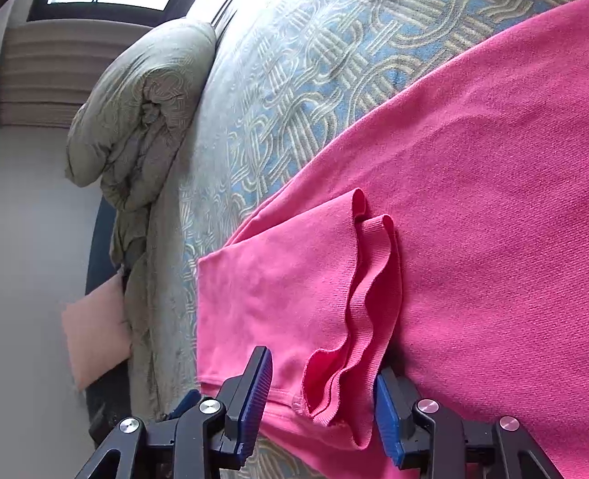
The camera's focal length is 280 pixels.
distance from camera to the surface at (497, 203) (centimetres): 7.6
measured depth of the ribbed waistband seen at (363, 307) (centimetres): 10.5
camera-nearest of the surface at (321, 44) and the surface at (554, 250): surface at (554, 250)
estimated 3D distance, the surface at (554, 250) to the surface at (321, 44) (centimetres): 23.6
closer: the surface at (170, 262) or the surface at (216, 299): surface at (216, 299)
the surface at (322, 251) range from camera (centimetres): 13.6
